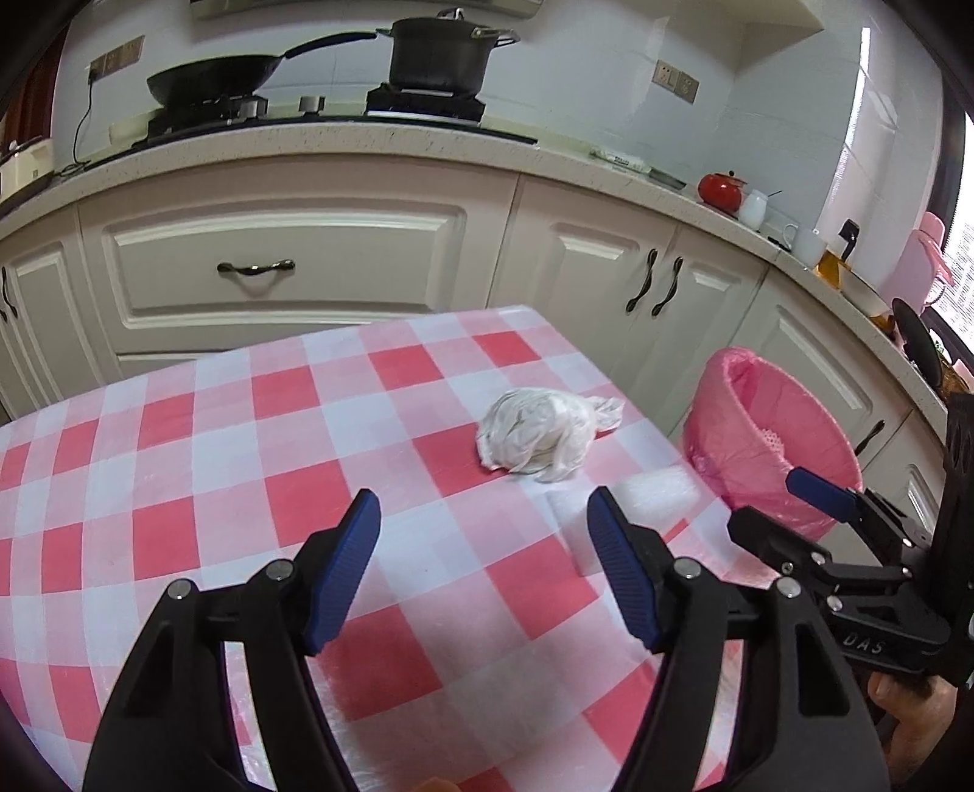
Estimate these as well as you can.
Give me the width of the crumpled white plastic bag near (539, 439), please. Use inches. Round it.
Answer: 3 inches
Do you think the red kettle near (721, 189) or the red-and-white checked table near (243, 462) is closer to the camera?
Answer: the red-and-white checked table
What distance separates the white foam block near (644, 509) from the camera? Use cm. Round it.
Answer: 18 centimetres
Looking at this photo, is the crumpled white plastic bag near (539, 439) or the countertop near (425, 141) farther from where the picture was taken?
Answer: the countertop
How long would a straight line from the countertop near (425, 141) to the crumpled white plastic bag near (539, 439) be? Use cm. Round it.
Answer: 38 centimetres
